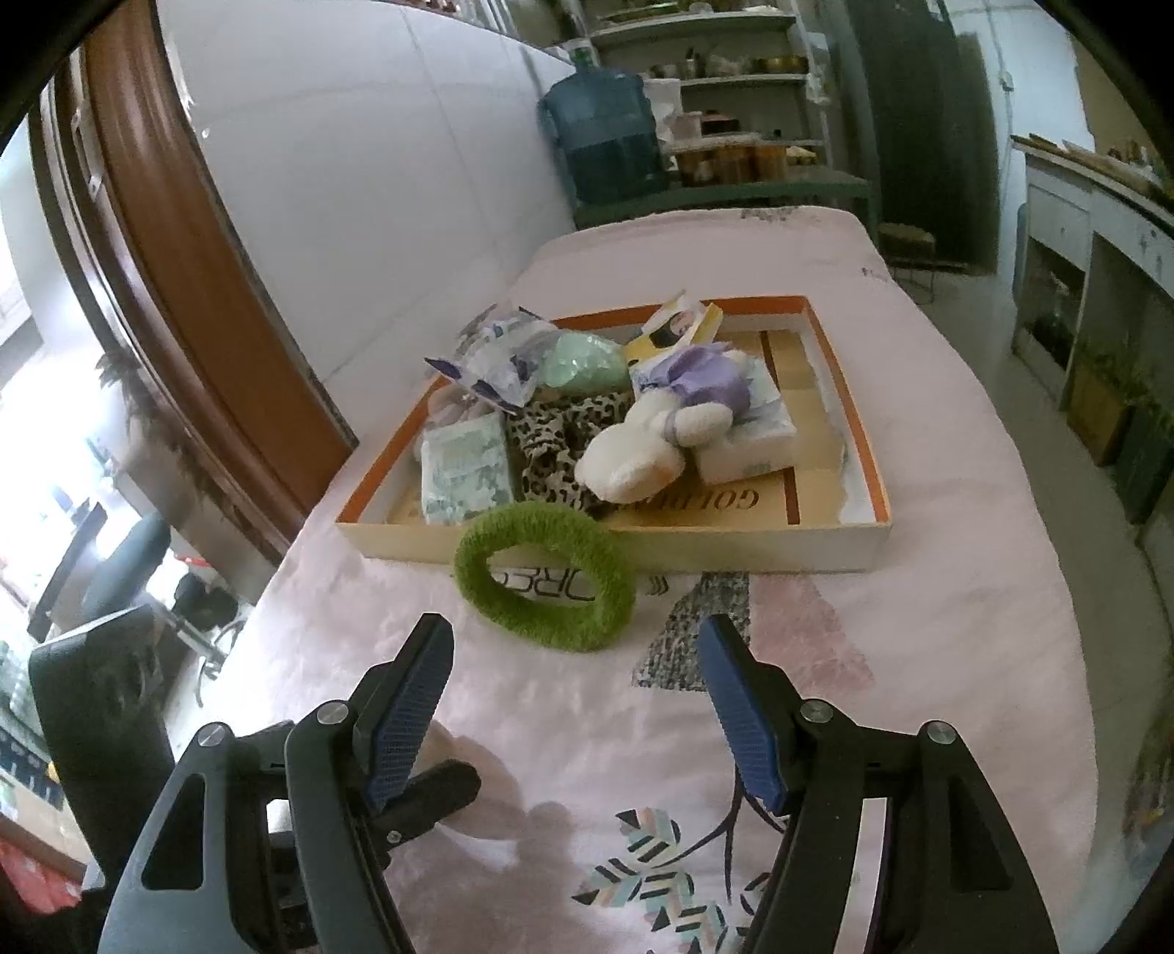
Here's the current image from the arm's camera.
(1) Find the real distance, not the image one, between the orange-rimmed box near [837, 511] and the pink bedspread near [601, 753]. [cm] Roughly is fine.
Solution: 16cm.
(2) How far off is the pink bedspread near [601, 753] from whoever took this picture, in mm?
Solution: 157mm.
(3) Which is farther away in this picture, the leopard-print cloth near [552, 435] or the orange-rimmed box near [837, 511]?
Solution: The leopard-print cloth.
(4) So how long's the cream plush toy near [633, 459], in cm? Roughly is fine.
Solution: 6cm.
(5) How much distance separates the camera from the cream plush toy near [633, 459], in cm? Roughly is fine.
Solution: 20cm.
